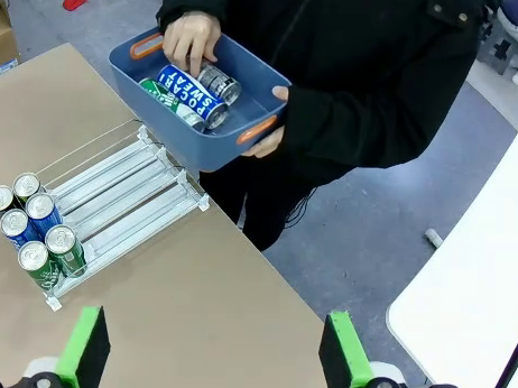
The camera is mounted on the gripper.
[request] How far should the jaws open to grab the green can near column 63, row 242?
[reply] 4.9 cm
